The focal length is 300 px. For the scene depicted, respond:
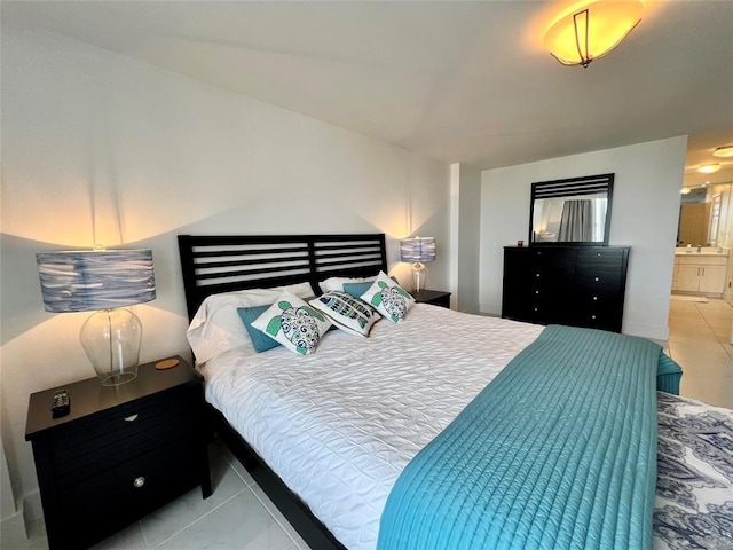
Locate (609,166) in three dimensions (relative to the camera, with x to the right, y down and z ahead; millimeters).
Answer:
(3178, -1413, 3861)

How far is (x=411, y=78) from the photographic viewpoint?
202cm

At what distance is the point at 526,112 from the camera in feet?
8.60

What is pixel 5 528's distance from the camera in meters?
1.39

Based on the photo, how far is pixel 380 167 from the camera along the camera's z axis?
11.0 ft

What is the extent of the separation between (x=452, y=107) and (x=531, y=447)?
8.12 feet

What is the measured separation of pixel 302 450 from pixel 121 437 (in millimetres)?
917

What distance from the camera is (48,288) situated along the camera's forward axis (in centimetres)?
128

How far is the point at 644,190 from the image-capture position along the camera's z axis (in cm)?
368

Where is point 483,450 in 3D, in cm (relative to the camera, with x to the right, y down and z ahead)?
(37, 56, 94)

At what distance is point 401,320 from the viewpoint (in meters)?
2.50

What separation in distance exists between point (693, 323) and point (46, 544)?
6.85 m

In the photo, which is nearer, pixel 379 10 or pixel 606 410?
pixel 606 410

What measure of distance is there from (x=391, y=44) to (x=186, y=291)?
1973 mm

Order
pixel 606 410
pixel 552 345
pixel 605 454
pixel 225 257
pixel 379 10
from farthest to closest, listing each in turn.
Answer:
1. pixel 225 257
2. pixel 552 345
3. pixel 379 10
4. pixel 606 410
5. pixel 605 454

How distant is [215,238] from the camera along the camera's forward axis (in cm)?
210

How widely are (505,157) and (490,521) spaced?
14.3ft

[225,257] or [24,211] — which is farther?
[225,257]

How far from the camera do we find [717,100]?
95.7 inches

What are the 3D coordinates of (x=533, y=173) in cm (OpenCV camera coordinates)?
(251, -153, 446)

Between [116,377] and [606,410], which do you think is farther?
[116,377]

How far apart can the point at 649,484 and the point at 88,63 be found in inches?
118

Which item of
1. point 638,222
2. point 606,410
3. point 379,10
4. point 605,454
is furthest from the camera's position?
point 638,222
